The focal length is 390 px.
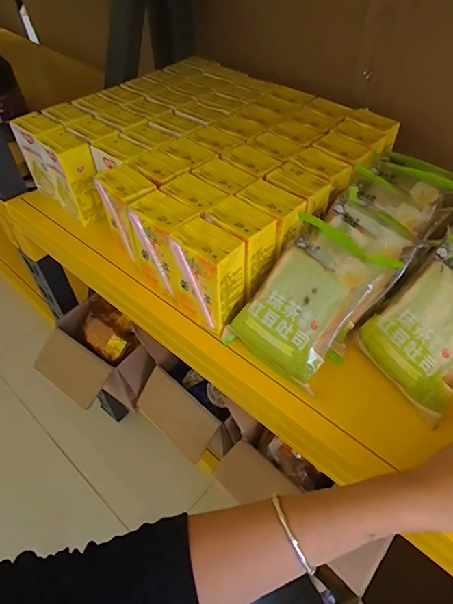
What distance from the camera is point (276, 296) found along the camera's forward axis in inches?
14.72

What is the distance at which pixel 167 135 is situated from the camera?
50.1 cm

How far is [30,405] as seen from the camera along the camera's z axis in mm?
1259

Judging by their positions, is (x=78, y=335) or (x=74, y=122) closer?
(x=74, y=122)

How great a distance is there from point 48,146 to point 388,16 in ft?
1.555

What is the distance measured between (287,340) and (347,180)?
0.691ft

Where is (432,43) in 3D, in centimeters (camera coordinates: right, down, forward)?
(28.2, -35.3, 51.7)

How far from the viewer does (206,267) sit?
13.83 inches

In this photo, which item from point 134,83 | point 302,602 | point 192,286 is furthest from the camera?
point 134,83

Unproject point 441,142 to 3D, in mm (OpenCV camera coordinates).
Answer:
(332, -246, 589)

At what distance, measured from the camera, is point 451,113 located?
21.99 inches

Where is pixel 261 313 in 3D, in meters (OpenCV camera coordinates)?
(0.033, 0.011, 0.376)

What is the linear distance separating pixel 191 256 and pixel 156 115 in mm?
279

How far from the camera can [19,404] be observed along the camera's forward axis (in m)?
1.244

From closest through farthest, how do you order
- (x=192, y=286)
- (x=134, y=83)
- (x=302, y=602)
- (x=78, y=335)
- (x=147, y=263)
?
(x=192, y=286)
(x=147, y=263)
(x=302, y=602)
(x=134, y=83)
(x=78, y=335)

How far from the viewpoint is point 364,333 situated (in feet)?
1.269

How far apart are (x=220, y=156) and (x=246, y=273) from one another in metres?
0.166

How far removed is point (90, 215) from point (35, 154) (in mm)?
108

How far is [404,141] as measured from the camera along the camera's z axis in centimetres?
61.6

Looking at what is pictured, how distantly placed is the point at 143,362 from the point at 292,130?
0.414 m

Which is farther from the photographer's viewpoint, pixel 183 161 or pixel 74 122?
pixel 74 122

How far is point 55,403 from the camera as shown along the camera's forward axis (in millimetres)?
1292

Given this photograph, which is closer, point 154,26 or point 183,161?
point 183,161
